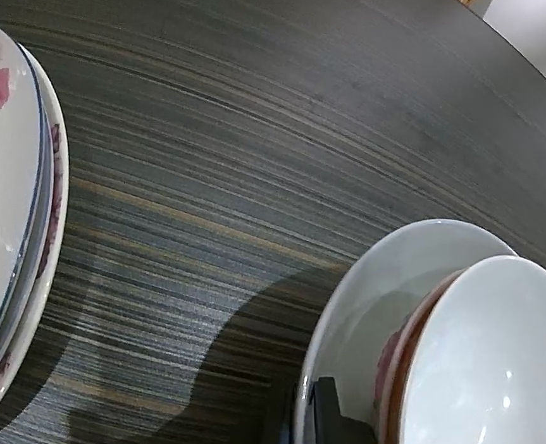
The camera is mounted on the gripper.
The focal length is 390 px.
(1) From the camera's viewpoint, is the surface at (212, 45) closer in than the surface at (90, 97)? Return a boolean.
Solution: False
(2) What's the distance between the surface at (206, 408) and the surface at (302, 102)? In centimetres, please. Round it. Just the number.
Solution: 16
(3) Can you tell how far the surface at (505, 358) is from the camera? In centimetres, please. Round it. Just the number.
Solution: 13
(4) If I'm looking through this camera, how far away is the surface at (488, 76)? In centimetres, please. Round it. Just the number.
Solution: 33
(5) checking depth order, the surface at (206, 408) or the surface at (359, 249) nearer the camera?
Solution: surface at (206, 408)
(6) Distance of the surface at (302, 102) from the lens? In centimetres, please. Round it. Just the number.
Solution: 21
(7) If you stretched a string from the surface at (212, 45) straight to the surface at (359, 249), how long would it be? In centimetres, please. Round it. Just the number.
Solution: 14
